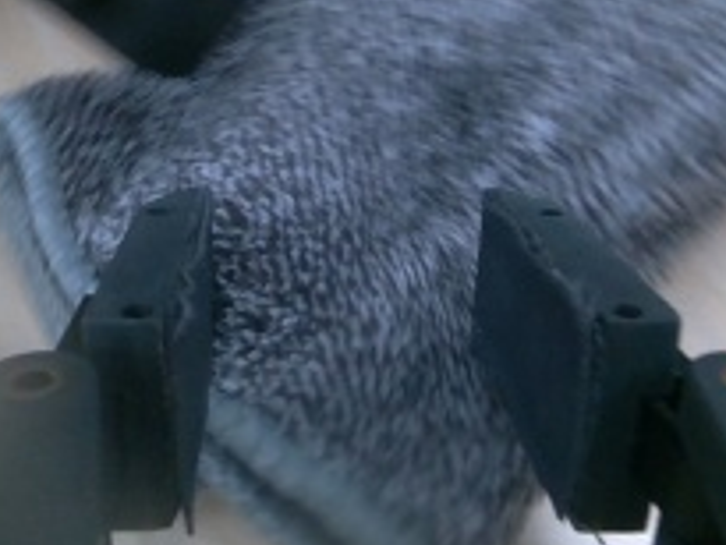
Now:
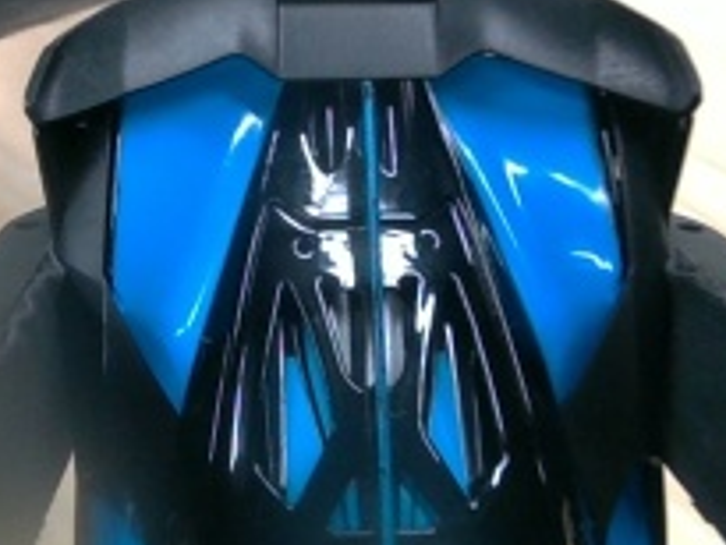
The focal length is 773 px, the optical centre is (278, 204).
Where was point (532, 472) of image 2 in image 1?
moved
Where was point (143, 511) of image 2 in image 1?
moved
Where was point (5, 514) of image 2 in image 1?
on the gripper
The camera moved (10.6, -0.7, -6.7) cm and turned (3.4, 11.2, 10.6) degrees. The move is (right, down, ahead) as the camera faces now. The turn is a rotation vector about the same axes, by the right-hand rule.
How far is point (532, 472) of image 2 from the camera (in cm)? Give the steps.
Same point in image 1: it moved, so can't triangulate
Estimated depth: about 7.0 cm
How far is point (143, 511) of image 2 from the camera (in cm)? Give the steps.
Same point in image 1: it moved, so can't triangulate
Estimated depth: about 7.2 cm
